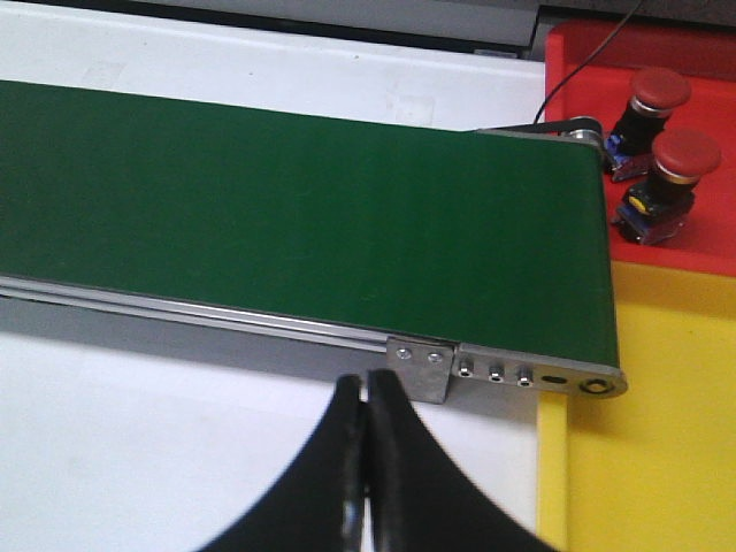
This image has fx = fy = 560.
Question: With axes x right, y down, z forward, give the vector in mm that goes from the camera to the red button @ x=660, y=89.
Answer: 193, -113, 373

